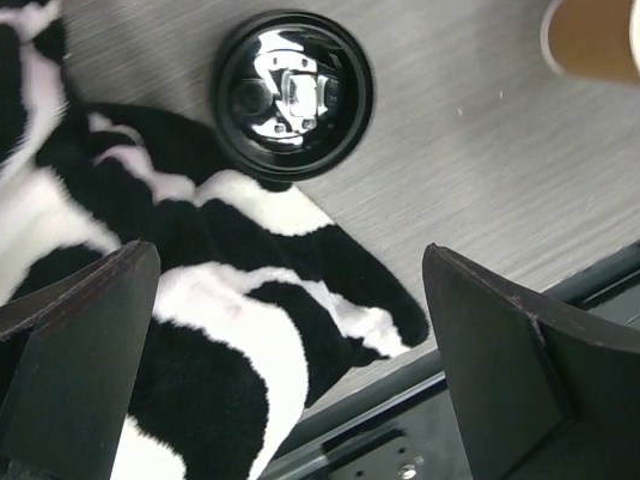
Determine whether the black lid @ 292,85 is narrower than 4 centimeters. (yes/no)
no
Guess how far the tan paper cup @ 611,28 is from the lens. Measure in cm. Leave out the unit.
26.7
